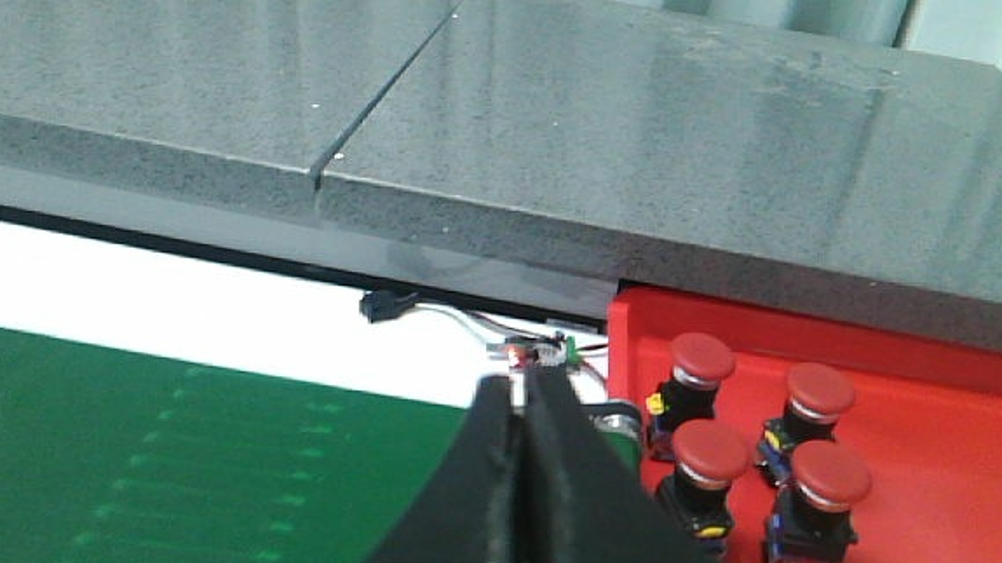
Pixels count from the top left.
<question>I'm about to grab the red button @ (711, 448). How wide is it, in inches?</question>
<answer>1.5 in</answer>
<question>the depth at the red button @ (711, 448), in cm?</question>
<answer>42.6 cm</answer>
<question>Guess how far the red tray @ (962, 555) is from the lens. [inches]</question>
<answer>19.0 in</answer>
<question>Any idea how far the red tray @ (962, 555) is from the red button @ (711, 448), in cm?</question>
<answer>17.8 cm</answer>
